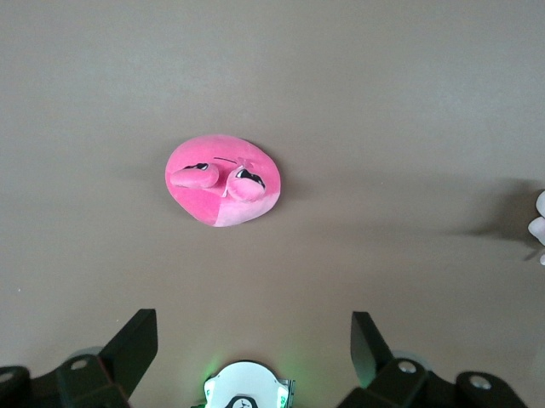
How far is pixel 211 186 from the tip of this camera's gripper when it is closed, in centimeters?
31.5

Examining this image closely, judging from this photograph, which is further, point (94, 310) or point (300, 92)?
point (94, 310)

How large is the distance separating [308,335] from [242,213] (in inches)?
13.07

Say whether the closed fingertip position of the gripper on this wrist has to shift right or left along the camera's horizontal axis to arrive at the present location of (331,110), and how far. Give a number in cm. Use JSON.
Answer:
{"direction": "right", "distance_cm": 10.8}

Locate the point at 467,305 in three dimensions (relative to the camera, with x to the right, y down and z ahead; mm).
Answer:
(382, 194, 648)

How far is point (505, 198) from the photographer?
593 millimetres

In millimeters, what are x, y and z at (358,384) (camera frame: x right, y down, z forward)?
(180, 379, 701)

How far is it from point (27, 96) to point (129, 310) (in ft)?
1.464

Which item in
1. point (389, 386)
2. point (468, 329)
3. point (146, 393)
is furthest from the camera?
point (146, 393)

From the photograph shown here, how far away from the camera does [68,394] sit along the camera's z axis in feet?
0.304

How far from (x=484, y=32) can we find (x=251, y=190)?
18.14 inches

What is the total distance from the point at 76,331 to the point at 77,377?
736 millimetres

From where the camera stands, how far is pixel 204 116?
57.9cm

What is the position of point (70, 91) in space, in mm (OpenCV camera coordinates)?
(-361, -205, 576)

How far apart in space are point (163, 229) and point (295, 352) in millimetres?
373

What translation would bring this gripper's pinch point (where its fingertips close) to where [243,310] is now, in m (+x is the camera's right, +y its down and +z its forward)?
(-0.055, 0.148, 0.508)

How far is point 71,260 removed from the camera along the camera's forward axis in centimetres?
66.0

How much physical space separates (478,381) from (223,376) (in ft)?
2.273

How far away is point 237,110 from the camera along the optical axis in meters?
0.574

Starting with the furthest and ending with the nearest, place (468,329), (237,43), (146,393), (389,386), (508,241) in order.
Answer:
(146,393) → (468,329) → (508,241) → (237,43) → (389,386)

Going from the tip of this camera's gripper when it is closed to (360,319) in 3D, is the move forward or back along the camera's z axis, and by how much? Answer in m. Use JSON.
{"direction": "back", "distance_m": 0.024}

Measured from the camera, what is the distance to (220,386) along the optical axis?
0.691 meters

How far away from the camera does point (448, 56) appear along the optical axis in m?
0.538

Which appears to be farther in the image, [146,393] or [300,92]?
[146,393]

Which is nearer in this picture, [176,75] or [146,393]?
[176,75]

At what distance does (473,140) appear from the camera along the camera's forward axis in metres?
0.570

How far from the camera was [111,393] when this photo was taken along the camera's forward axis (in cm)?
8.7
